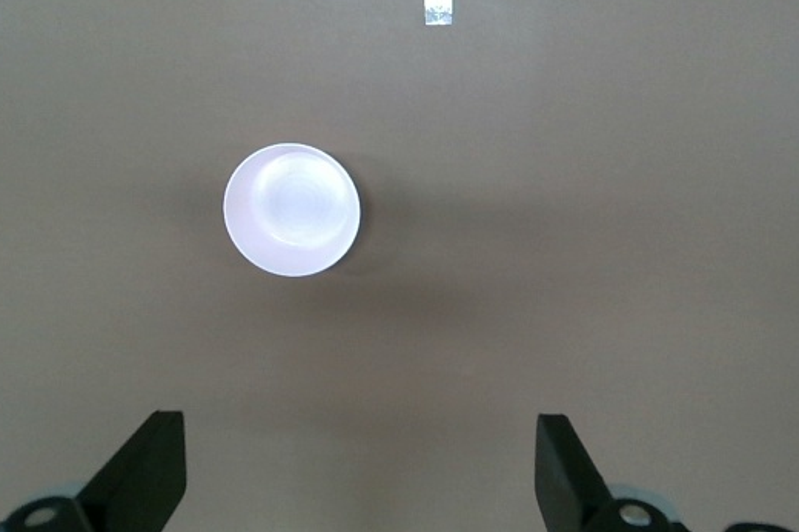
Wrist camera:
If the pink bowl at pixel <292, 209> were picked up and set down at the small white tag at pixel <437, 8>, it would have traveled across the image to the right.
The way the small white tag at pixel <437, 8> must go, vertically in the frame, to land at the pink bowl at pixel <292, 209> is down.
